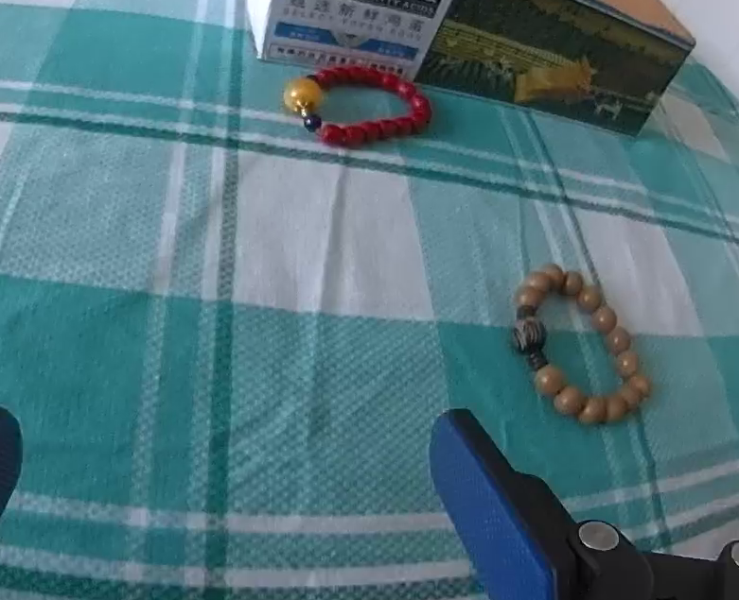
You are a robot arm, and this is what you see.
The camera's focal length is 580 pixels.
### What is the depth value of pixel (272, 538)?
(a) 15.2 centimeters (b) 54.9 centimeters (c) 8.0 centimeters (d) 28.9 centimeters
a

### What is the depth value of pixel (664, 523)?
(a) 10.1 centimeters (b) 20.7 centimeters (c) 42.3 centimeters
b

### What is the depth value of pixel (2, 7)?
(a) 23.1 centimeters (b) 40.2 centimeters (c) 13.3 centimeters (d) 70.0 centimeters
a

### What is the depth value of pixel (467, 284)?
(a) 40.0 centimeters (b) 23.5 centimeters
b

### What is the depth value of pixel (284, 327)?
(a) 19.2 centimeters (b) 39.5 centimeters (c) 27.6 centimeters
a

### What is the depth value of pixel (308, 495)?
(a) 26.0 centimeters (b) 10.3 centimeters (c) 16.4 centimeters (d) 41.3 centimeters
c

